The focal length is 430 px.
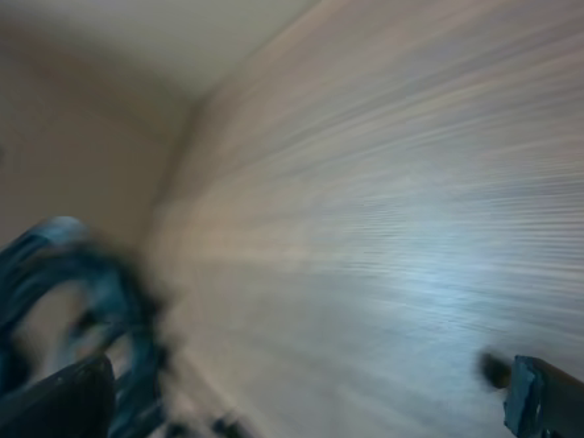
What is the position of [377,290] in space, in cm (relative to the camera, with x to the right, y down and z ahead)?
(6.0, 5.0, 29.4)

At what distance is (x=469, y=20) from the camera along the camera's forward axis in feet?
1.038

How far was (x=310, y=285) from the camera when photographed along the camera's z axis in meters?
0.363

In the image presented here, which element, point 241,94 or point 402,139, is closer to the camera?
point 402,139

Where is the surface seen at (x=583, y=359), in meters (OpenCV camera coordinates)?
(0.125, 0.060, 0.175)

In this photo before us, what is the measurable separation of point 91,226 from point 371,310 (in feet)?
2.496

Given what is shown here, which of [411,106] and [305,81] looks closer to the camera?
[411,106]

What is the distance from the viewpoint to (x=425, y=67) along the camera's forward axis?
0.342 metres

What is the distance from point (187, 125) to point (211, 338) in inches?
24.26

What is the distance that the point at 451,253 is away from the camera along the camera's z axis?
0.253m

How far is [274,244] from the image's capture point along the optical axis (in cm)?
44.2

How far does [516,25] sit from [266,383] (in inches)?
12.98

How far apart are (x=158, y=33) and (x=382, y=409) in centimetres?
78.1

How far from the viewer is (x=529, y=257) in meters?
0.211

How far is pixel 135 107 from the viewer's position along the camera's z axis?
0.938 m

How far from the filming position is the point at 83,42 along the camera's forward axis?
894 mm

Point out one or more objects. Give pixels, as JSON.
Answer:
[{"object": "cables", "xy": [98, 313]}]

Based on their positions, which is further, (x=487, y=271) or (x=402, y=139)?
(x=402, y=139)
